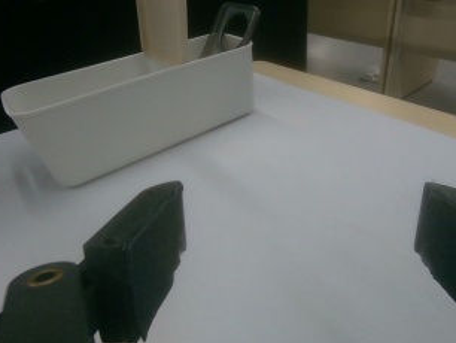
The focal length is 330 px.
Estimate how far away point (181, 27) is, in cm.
35.5
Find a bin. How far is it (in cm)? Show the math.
Location: (134, 112)
Edges: (30, 141), (251, 59)
Size in pixels = sqrt((251 - 30)**2 + (141 - 59)**2) = 236 px
Actual size ~ 25.8 cm
Distance from the camera = focal length * actual size / size in pixels = 330 * 25.8 / 236 = 36.1 cm
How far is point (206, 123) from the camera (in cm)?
41.6
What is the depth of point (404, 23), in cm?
160.7
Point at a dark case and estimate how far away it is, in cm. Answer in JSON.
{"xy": [230, 24], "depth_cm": 47.1}
